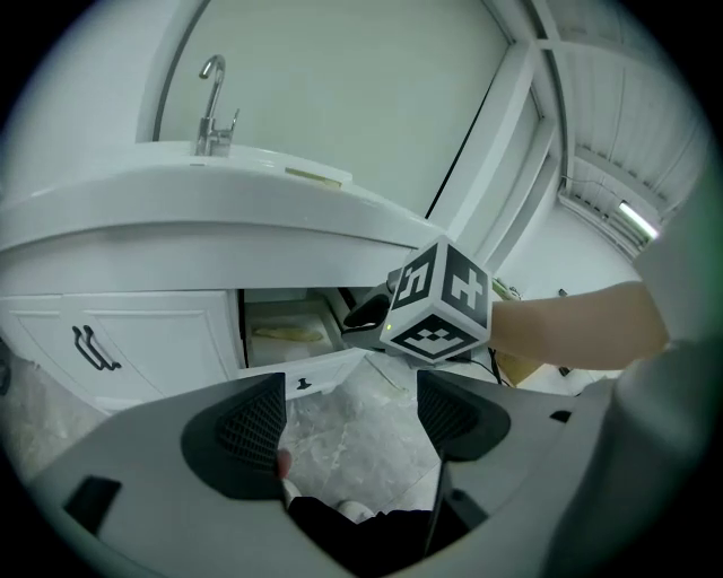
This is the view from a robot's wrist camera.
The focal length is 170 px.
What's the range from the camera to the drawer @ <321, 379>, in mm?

409 mm

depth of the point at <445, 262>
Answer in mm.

112 mm

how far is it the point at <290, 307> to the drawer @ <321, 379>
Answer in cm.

23.6 cm

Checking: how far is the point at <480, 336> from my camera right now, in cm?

10.3 cm

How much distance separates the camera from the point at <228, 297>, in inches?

7.7 in

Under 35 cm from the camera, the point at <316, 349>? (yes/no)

no

